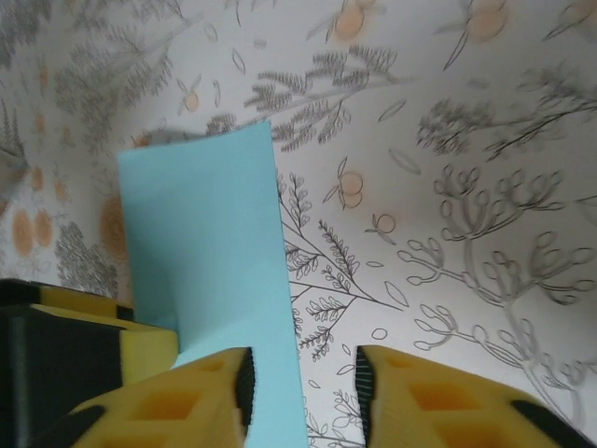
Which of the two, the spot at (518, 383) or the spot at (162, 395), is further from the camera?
spot at (518, 383)

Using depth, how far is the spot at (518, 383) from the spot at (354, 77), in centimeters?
11.7

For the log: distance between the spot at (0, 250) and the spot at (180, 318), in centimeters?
26.4

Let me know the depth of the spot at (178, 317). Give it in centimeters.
19.1

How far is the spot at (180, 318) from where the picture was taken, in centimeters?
19.1

